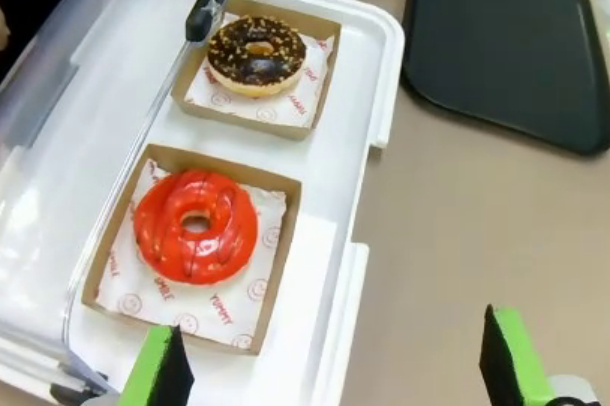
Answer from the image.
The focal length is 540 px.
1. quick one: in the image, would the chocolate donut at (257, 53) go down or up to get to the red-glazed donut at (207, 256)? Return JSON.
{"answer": "down"}
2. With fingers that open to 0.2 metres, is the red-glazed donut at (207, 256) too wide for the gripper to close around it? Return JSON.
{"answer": false}
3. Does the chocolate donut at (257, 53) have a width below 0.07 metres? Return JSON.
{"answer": false}
